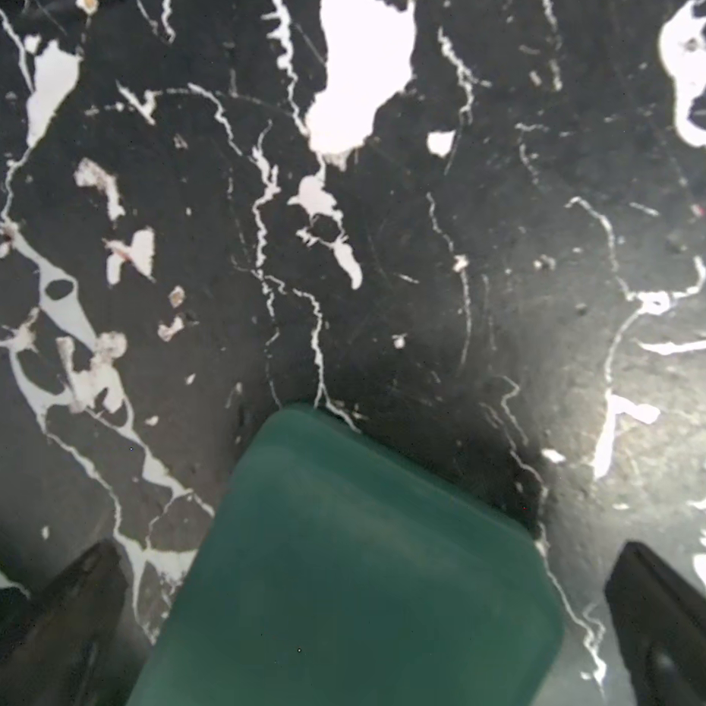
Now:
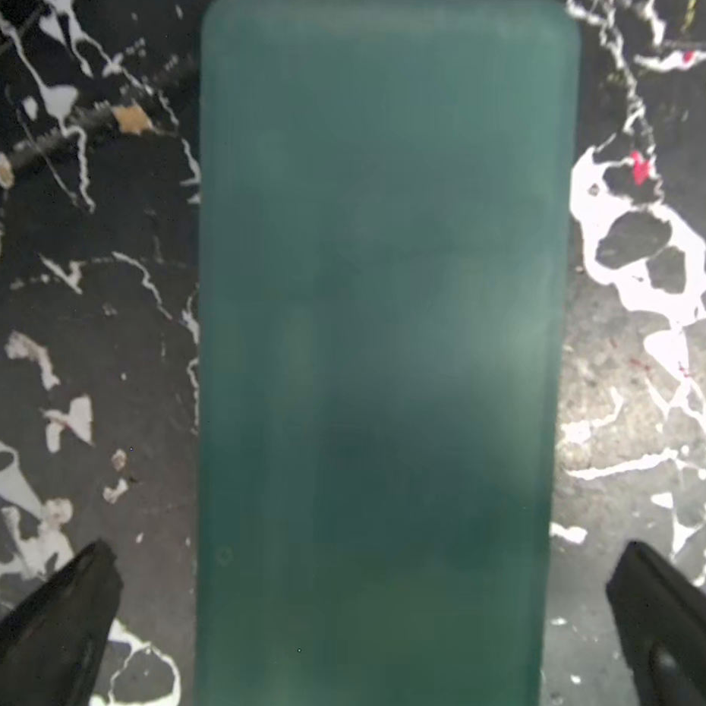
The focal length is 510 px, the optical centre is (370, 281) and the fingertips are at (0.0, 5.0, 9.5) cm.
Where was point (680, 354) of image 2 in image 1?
out of view
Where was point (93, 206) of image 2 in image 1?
[173, 36]
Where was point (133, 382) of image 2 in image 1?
[197, 217]
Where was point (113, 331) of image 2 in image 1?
[182, 164]
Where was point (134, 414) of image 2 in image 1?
[196, 251]
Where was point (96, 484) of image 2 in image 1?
[151, 320]
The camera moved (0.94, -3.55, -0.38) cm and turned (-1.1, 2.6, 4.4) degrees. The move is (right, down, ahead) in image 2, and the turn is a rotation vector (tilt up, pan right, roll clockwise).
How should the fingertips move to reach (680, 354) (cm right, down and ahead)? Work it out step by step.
In image 1: out of view, so can't triangulate
Depth by eye ≈ 11.8 cm
Right of the camera = (x - centre x) * depth / focal length = (680 - 370) * 11.8 / 510 = 7.2 cm
Down from the camera = (y - centre y) * depth / focal length = (354 - 281) * 11.8 / 510 = 1.7 cm
From the fingertips = (right, down, depth) - fingertips = (7.2, 1.7, 11.8) - (0.0, 5.0, 9.5) = (7.2, -3.3, 2.3) cm
Is that point where the fingertips would close? no
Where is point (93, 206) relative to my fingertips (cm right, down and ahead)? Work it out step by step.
In image 1: (173, 36)
Lens distortion: small
Corrected for the turn = (173, 36) rotated by (1.1, -2.6, -4.4) degrees = (125, 36)
Parallax in y = 36 - 206 = -170 px
Pixels from centre = 36 - 281 = -245 px
Depth = (focal length * move down - pixels from centre * move ahead) / parallax = (510 * (-3.55) - (-245) * (-0.38)) / (-170) = (-1810.5 - 93.1) / (-170) = -1903.6 / (-170) = 11.2 cm
Right of the camera = (x - centre x) * depth / focal length = (93 - 370) * 11.2 / 510 = -6.1 cm
Down from the camera = (y - centre y) * depth / focal length = (206 - 281) * 11.2 / 510 = -1.6 cm
From the fingertips = (right, down, depth) - fingertips = (-6.1, -1.6, 11.2) - (0.0, 5.0, 9.5) = (-6.1, -6.6, 1.7) cm
Is that point where the fingertips would close? no
